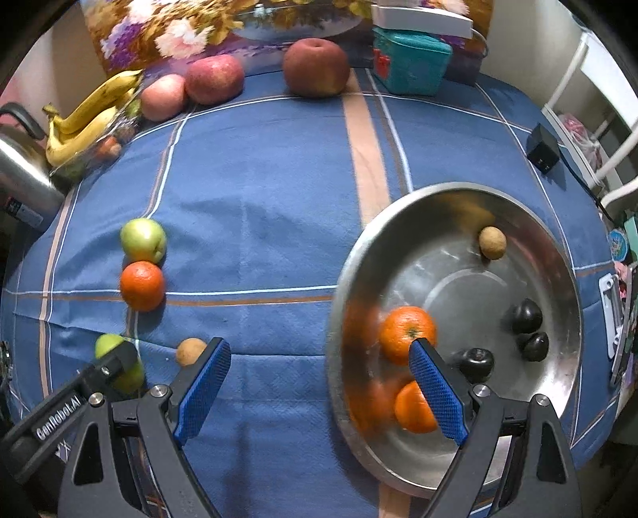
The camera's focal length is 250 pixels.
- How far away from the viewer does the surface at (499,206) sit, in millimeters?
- 154 millimeters
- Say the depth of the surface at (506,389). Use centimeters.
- 13.9 centimeters
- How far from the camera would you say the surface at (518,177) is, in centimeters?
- 19.0 centimeters
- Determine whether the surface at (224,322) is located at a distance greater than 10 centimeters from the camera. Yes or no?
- Yes
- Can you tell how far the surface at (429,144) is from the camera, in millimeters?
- 197 millimeters
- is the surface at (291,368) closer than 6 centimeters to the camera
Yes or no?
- No
